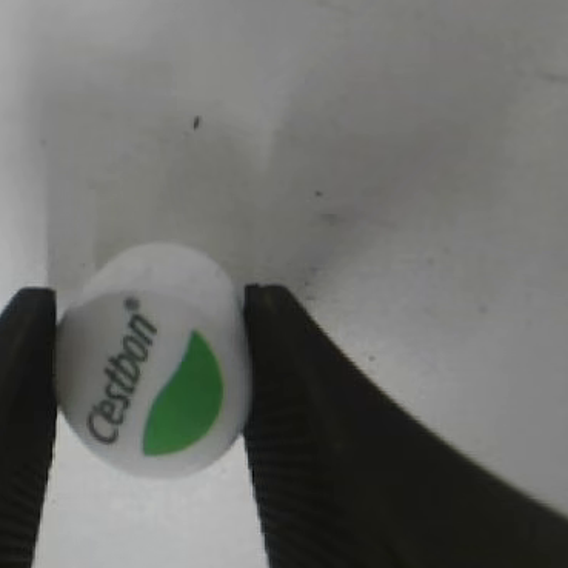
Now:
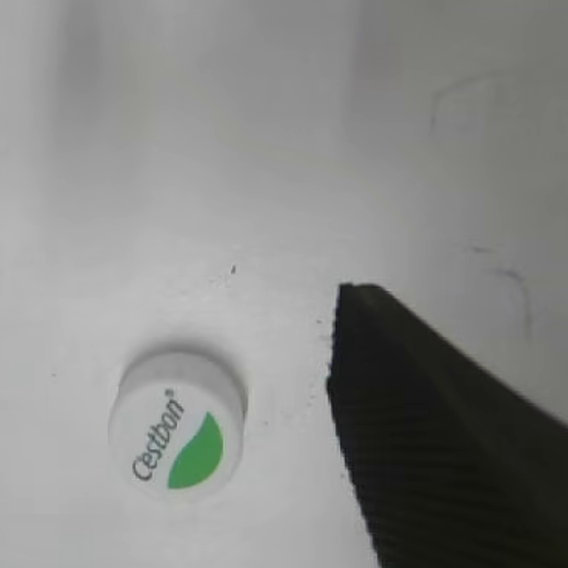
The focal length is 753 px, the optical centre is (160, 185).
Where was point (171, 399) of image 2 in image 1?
[135, 314]
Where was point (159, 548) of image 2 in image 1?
[132, 520]
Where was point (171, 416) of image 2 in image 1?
[138, 340]
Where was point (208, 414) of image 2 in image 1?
[195, 334]
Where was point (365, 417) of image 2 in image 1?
on the gripper
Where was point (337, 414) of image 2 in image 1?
on the gripper
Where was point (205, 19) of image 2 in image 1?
out of view
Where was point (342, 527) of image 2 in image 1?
hidden
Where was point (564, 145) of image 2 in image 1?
out of view
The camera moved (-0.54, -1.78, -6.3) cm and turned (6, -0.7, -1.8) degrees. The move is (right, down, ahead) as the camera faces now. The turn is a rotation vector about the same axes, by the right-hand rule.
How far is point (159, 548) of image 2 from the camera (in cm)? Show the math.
In image 1: (132, 520)
Lens distortion: small
With the camera's turn undone = (132, 520) rotated by (-6, 0.7, 1.8) degrees = (128, 618)
Disparity in y = 618 − 548 = 70 px
Pixels from centre = 618 − 185 = 433 px
Depth = (focal length × move down − pixels from centre × move ahead) / disparity = (753 × (-1.78) − 433 × (-6.3)) / 70 = (-1340.34 − (-2727.9)) / 70 = 1387.56 / 70 = 19.8 cm
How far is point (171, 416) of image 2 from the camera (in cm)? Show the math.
In image 1: (138, 340)
Lens distortion: small
With the camera's turn undone = (138, 340) rotated by (-6, 0.7, 1.8) degrees = (140, 424)
Disparity in x = 140 − 171 = -31 px
Pixels from centre = 140 − 160 = -20 px
Depth = (focal length × move right − pixels from centre × move ahead) / disparity = (753 × (-0.54) − (-20) × (-6.3)) / (-31) = (-406.62 − 126) / (-31) = -532.62 / (-31) = 17.2 cm
